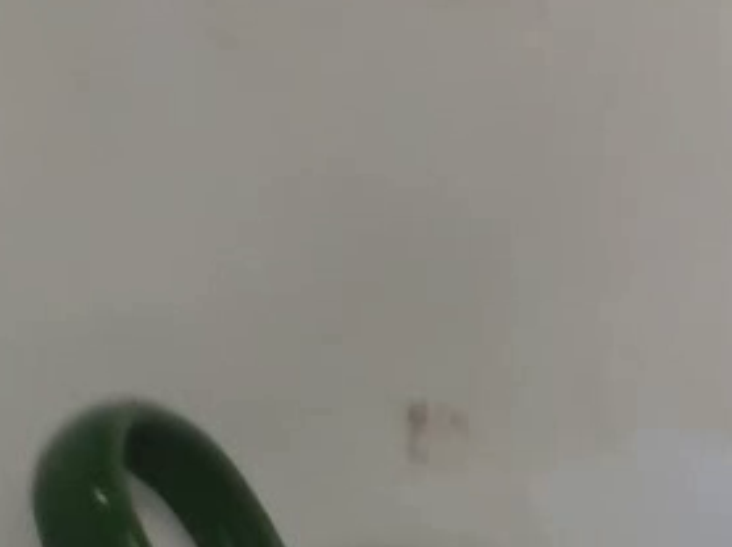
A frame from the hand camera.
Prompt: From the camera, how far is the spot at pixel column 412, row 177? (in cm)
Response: 24.8

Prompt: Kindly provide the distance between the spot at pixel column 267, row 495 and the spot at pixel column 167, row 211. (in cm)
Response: 4.9

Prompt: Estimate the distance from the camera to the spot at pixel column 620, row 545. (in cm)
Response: 24.1

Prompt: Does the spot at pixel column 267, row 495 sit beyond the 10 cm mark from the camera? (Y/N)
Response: Y

